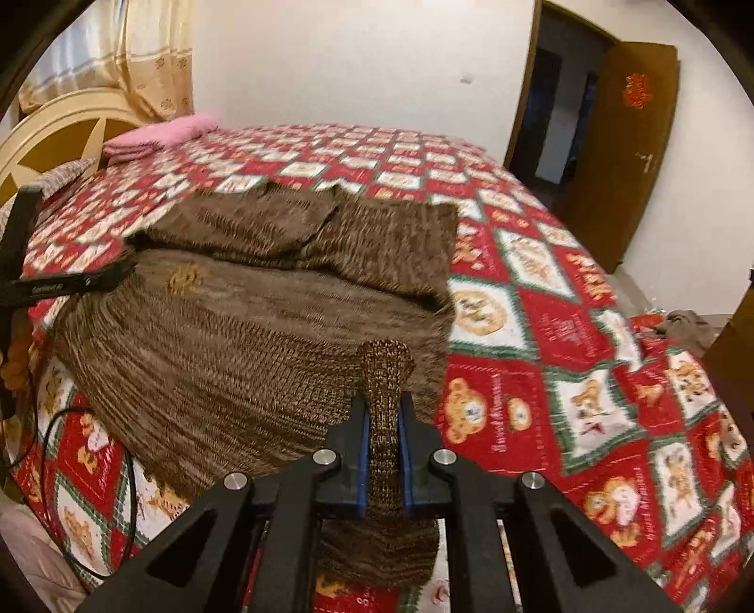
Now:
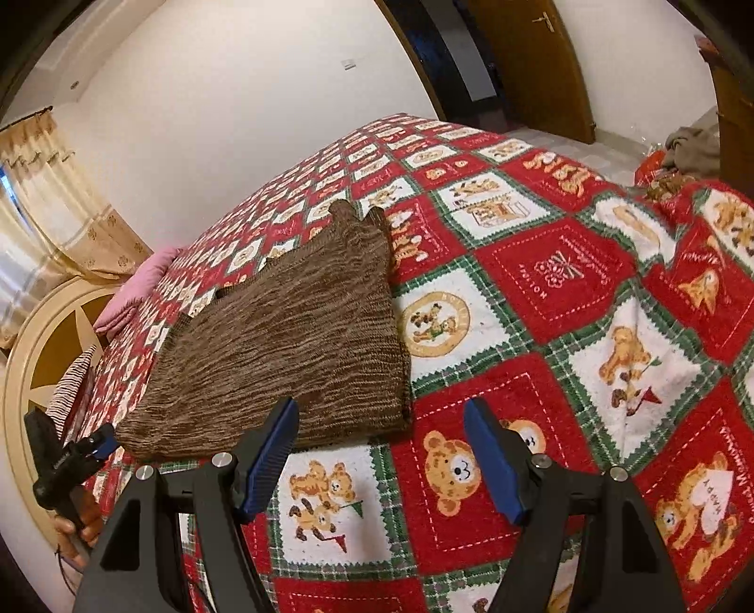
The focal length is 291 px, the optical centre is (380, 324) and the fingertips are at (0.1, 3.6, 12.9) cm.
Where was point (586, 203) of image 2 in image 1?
[597, 307]
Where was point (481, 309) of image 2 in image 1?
[513, 321]
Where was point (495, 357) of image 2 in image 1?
[514, 355]
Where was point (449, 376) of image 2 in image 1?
[479, 350]
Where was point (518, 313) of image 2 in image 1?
[536, 338]
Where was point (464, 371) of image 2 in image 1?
[491, 352]
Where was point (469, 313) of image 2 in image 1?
[505, 319]
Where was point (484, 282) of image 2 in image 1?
[519, 308]
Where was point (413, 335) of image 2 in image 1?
[460, 311]
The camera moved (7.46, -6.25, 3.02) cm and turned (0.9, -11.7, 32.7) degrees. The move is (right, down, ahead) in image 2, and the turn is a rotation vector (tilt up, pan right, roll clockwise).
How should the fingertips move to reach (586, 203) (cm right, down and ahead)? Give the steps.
Match in image 1: (597, 307)
Lens distortion: too large to triangulate
Depth by eye ≈ 18.2 cm
Right of the camera ≈ 17.2 cm
Down from the camera ≈ -10.1 cm
Offset = (right, down, depth) - fingertips = (17.2, -10.1, 18.2) - (0.1, 3.6, 12.9) = (17.1, -13.7, 5.3) cm
Is that point where the fingertips would close? no
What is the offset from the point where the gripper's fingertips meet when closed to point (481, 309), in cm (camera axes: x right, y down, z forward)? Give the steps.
Match in image 1: (513, 321)
Lens distortion: too large to triangulate
Depth by eye ≈ 17.8 cm
Right of the camera ≈ 6.5 cm
Down from the camera ≈ -1.0 cm
Offset = (right, down, depth) - fingertips = (6.5, -1.0, 17.8) - (0.1, 3.6, 12.9) = (6.4, -4.6, 4.9) cm
Is that point where the fingertips would close? no
